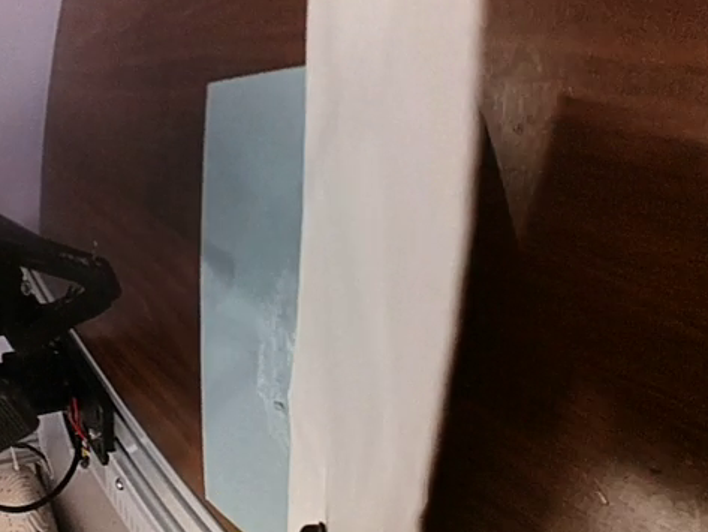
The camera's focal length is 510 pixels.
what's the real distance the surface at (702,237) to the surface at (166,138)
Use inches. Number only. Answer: 9.7
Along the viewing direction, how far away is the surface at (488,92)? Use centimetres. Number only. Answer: 13.0
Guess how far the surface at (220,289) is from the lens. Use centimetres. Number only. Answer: 22.4
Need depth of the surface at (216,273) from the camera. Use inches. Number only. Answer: 8.9
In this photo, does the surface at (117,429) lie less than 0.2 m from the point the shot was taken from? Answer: Nope
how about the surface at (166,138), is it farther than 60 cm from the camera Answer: Nope
